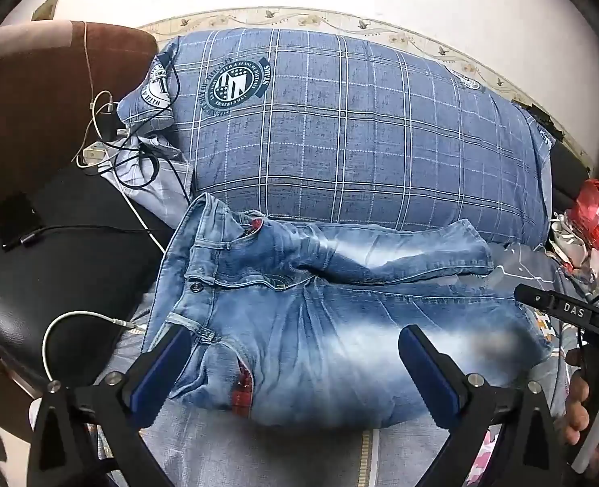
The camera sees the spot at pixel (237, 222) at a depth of 41.4 cm.
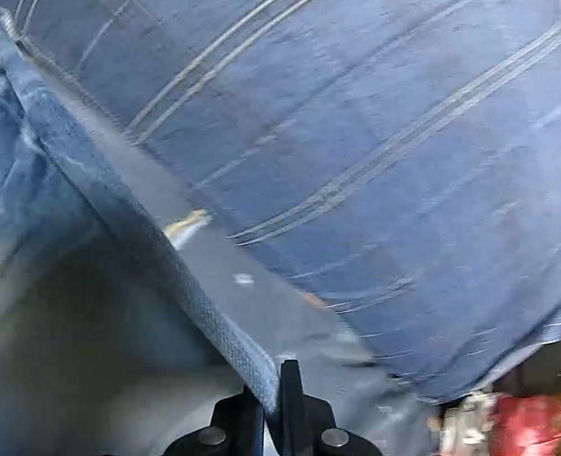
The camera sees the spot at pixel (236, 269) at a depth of 32.1 cm.
